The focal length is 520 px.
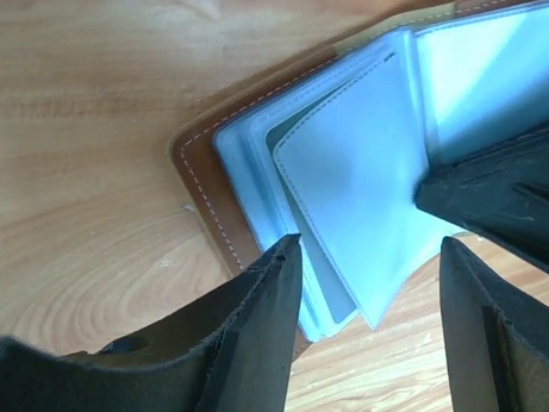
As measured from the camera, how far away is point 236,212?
16.3cm

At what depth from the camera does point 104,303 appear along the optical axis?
0.160 m

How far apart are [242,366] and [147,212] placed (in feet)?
0.270

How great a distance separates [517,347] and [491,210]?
115 millimetres

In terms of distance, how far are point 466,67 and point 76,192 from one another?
12.3cm

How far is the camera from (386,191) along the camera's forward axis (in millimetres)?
177

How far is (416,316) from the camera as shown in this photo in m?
0.236

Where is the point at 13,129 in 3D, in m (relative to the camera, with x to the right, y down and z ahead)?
(-0.058, -0.018, 0.130)

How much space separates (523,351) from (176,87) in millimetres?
108

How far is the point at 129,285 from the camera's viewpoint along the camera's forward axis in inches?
6.33

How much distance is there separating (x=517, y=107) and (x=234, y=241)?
0.357 feet

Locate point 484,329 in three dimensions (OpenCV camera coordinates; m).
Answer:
(0.035, 0.021, 0.083)

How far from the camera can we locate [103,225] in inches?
5.88

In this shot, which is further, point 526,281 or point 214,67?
point 526,281

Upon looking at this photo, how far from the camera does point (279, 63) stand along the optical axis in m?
0.151

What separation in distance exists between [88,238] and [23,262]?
0.051 ft

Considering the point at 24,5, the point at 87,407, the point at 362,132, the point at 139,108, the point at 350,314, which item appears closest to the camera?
the point at 87,407

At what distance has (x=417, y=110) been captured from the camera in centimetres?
16.9

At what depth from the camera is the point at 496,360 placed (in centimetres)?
7.6

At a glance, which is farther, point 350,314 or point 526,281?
point 526,281

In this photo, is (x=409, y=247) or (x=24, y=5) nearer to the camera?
(x=24, y=5)

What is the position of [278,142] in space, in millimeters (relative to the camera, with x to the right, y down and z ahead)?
(2, -18, 146)

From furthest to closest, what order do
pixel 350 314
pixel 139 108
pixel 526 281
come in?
pixel 526 281 > pixel 350 314 > pixel 139 108
